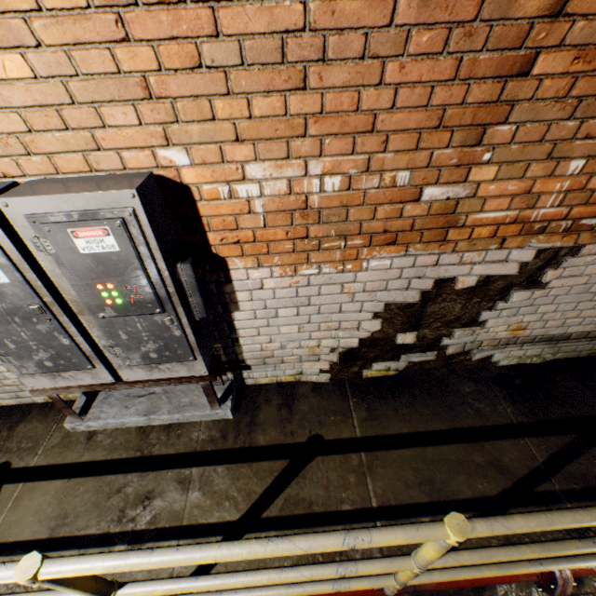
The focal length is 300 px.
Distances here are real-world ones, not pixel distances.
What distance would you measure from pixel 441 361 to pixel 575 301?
1.08 metres

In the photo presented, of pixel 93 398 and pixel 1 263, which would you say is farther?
pixel 93 398

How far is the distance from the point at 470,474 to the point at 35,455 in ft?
10.7

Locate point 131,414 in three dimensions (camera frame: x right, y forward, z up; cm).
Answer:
(-136, 243, -95)

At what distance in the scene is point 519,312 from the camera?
2352mm

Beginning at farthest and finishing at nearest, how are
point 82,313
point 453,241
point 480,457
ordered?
point 480,457
point 453,241
point 82,313

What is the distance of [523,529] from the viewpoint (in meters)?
0.89

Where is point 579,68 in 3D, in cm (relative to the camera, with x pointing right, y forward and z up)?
(118, 125, 96)

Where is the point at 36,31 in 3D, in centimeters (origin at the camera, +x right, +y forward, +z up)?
(-89, 102, 91)

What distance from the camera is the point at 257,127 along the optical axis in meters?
1.33

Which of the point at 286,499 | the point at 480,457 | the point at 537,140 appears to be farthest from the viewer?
the point at 480,457

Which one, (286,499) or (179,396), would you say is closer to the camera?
(286,499)

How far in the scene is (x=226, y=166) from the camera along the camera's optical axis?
1449 mm

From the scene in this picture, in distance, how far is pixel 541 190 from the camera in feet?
5.47

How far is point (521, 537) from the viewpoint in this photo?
1.82 m

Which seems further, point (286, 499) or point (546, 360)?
point (546, 360)

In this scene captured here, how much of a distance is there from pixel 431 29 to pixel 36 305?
220 cm

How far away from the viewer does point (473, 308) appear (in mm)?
2281

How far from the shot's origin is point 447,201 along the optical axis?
167cm

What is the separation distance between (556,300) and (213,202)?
102 inches

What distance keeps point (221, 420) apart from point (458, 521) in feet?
6.51

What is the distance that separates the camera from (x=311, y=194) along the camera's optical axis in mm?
1588

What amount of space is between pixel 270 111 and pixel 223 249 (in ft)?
2.59
